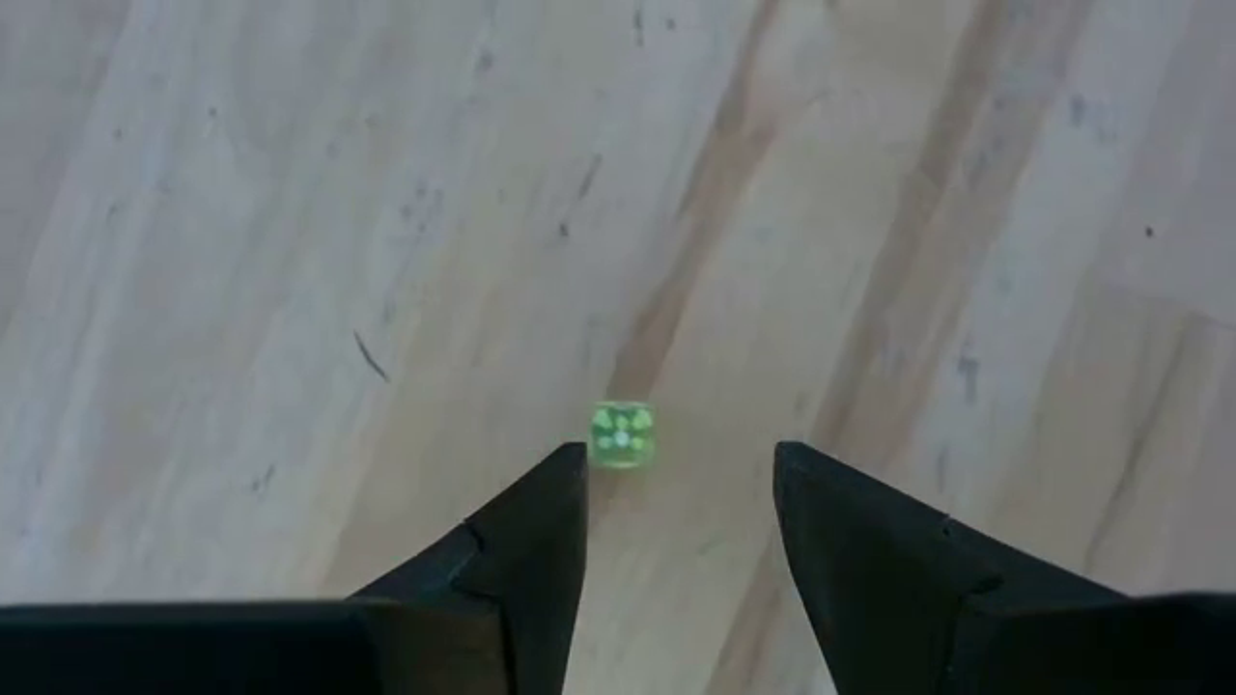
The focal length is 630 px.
The tiny green cube is approximately 15mm in width.
